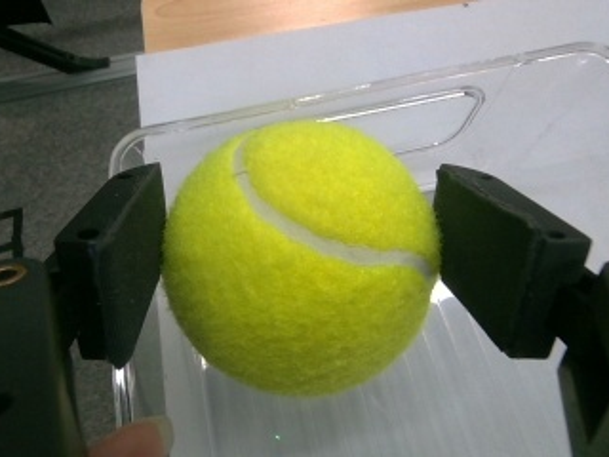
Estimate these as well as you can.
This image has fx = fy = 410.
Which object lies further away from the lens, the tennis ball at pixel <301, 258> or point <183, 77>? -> Depth comparison of the tennis ball at pixel <301, 258> and point <183, 77>: the farther is point <183, 77>.
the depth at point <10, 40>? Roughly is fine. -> Relative to the camera, point <10, 40> sits at a depth of 969 mm.
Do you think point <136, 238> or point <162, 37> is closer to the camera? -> Looking at point <136, 238> and point <162, 37>, what sits nearer the lens is point <136, 238>.
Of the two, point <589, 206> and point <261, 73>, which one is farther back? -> Depth comparison of point <589, 206> and point <261, 73>: the farther is point <261, 73>.
